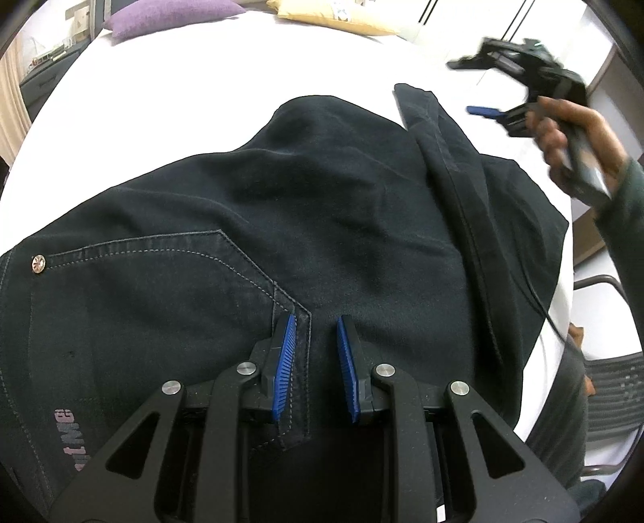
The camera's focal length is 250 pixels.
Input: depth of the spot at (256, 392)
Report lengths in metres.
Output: ~0.072 metres
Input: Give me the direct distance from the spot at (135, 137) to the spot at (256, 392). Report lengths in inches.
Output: ~10.1 inches
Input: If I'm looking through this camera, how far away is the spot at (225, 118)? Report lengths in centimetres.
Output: ~21.9 centimetres
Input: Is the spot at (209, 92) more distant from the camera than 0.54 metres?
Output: no
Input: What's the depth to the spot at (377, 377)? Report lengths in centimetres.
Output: ~7.7 centimetres
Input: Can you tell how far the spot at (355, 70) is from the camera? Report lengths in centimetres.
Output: ~40.9 centimetres
